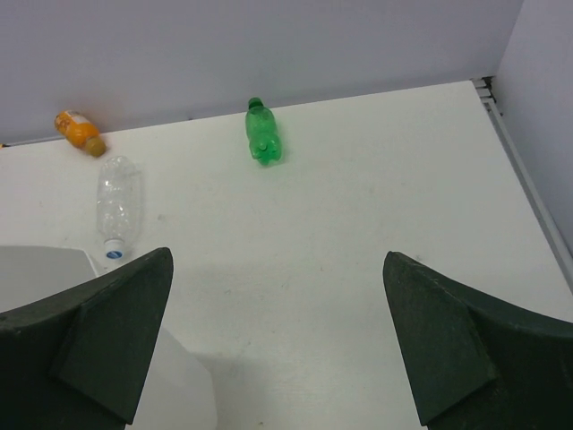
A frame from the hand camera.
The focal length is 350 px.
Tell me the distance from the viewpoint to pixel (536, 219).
0.519 meters.
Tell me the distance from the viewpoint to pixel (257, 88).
0.739 meters.
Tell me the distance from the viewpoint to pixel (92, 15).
0.610 meters.
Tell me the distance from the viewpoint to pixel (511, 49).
0.640 meters.
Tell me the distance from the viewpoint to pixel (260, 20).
0.618 meters.
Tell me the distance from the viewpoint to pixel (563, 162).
0.525 meters.
